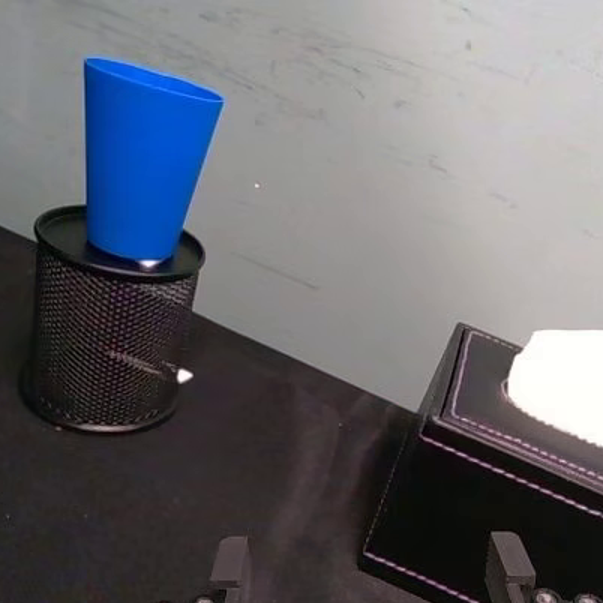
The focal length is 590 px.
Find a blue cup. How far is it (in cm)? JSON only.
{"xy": [152, 120], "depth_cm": 25.2}
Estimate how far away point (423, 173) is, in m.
0.626
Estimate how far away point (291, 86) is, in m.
0.640
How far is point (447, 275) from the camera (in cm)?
65.9
